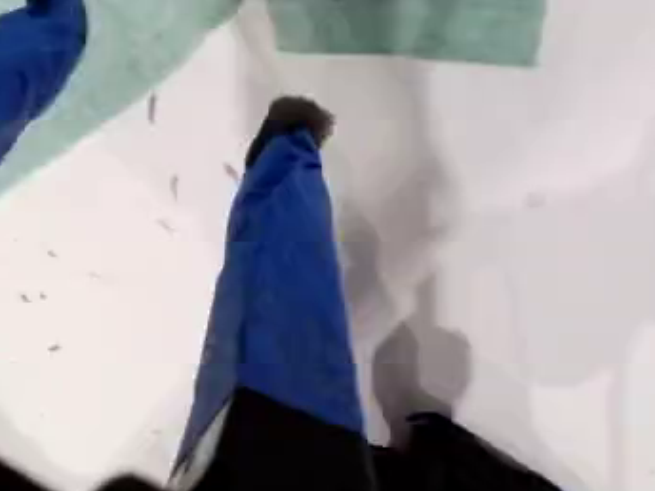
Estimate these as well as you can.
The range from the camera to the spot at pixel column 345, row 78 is 29.6 cm.
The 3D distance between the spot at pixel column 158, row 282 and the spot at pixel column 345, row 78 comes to 11.3 cm.
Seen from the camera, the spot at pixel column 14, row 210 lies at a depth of 34.7 cm.
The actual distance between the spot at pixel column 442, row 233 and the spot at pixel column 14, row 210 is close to 16.0 cm.
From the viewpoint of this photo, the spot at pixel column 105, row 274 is 35.6 cm away.
